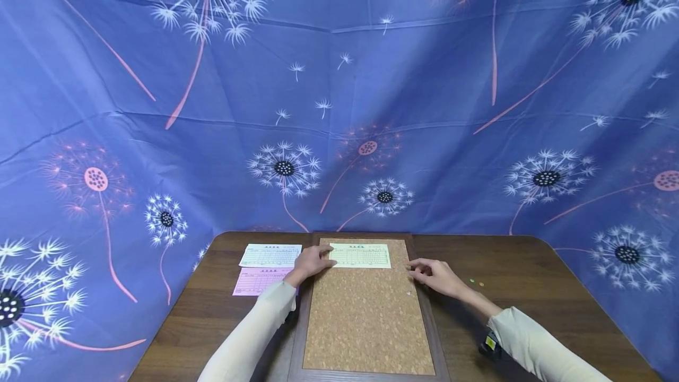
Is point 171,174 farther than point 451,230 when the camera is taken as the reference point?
No

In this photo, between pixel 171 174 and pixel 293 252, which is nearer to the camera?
pixel 171 174

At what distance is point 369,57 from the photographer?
1.349 feet

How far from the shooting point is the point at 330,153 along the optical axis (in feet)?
1.762

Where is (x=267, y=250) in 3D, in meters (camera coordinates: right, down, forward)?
(-0.197, 0.197, 0.737)

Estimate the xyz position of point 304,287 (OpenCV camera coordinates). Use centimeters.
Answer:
(-7.1, 26.5, 61.5)

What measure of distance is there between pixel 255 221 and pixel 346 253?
296 millimetres

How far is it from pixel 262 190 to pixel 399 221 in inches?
15.90

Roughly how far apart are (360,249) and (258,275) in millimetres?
294

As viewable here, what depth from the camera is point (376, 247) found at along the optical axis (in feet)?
2.345

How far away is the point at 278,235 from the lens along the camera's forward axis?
0.809m

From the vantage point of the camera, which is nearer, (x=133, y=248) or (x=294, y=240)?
(x=133, y=248)

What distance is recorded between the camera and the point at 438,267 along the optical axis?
1.792ft

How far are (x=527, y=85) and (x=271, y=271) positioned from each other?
729 mm

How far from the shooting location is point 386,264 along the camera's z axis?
66.6 cm

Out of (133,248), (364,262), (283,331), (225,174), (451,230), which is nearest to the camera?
(133,248)

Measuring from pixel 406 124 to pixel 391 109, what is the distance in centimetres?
5.1

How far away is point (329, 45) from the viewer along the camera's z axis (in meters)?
0.404

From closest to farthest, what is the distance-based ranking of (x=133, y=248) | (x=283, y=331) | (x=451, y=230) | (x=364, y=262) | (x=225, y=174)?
(x=133, y=248)
(x=283, y=331)
(x=225, y=174)
(x=364, y=262)
(x=451, y=230)

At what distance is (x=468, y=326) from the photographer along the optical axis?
55.5 cm

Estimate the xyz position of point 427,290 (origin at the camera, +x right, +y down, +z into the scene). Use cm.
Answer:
(23.0, 27.0, 60.3)

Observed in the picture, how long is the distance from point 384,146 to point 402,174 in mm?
108

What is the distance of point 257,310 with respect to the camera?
439mm
